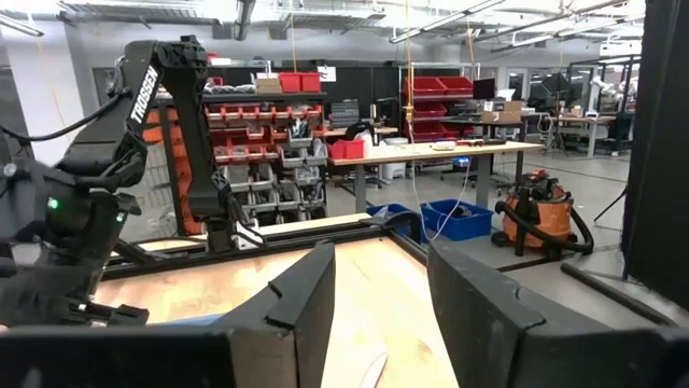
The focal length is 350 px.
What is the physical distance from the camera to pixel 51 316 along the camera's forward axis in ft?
1.113

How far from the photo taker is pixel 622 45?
549.5 centimetres

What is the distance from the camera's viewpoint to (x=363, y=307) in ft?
1.738

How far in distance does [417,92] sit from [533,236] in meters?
2.802

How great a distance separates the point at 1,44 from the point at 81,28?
0.919 m

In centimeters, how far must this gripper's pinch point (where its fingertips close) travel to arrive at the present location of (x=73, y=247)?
39.2

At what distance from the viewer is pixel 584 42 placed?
5.576 metres

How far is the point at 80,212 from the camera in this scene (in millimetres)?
352

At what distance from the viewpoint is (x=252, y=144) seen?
228.7 cm

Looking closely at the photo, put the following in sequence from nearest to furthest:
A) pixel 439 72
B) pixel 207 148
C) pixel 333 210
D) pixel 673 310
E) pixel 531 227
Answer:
pixel 207 148
pixel 673 310
pixel 531 227
pixel 333 210
pixel 439 72

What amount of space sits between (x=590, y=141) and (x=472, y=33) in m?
2.532

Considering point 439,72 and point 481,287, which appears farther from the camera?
point 439,72

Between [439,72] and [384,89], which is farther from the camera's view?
[439,72]

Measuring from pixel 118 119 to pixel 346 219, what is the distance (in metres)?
0.577

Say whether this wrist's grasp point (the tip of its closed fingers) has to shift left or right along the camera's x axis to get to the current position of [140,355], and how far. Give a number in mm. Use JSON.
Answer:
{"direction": "left", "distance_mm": 31}

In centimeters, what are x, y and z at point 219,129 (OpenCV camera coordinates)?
(-82.3, -42.7, 224.9)

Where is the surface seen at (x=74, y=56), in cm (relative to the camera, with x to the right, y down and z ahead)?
(-374.1, -191.8, 474.3)

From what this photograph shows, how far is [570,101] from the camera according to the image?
17.821 ft

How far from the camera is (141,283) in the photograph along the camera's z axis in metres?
0.629

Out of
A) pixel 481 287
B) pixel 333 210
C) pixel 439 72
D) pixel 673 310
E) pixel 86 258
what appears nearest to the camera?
pixel 481 287

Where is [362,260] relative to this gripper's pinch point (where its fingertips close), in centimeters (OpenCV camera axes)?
(2.2, 11.0, 58.4)

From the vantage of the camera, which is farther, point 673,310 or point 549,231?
point 549,231

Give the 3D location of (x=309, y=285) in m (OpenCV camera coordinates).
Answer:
(-0.008, 0.019, 0.074)

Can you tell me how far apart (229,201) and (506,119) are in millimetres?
3493

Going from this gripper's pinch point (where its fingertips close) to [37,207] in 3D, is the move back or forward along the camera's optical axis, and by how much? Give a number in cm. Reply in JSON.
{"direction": "forward", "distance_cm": 20.0}

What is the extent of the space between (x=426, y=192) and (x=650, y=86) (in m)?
2.162

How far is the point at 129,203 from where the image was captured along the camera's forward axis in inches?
16.53
